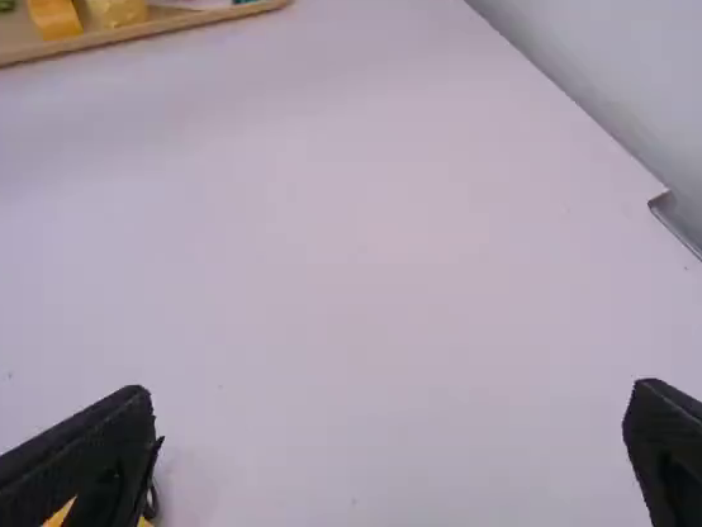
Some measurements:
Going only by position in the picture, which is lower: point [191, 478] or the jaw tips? In the picture, point [191, 478] appears lower than the jaw tips.
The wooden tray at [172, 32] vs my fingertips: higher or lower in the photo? In the photo, the wooden tray at [172, 32] appears higher than the fingertips.
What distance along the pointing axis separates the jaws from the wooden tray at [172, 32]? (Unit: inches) Approximately 16 inches.
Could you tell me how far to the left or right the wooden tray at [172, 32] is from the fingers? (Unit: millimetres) It comes to 194 millimetres left.
